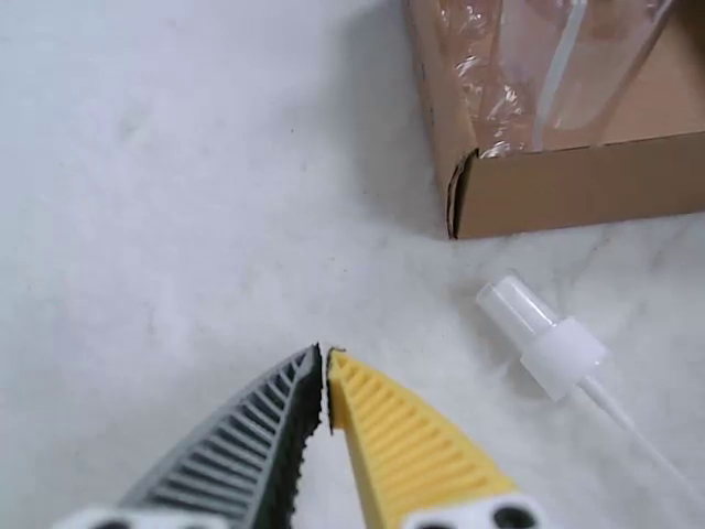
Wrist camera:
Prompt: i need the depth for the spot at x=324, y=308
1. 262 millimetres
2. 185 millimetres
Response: 2

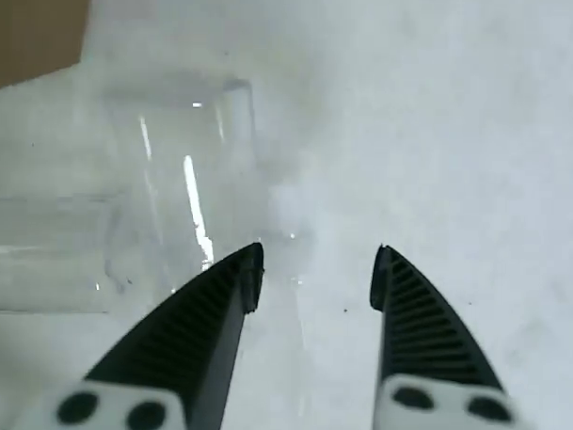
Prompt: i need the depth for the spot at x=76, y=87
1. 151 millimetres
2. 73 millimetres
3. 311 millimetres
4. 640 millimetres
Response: 1

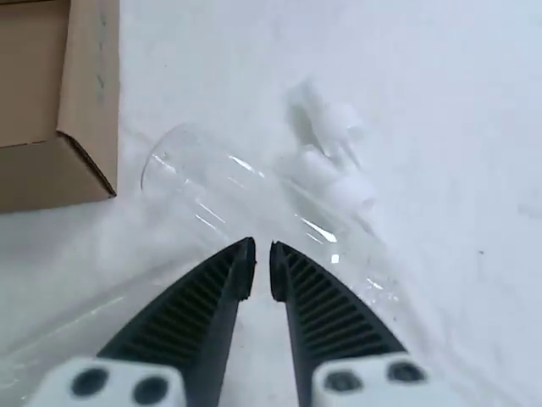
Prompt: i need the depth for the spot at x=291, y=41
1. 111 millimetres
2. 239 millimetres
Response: 2

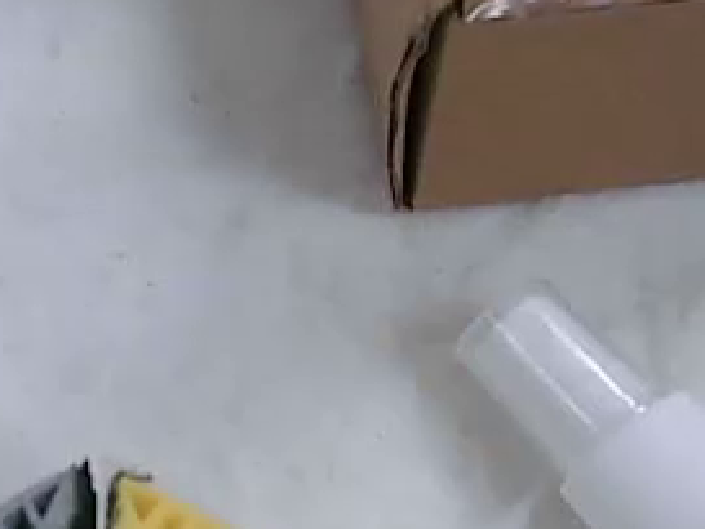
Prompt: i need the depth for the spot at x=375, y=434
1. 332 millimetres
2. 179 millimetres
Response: 2

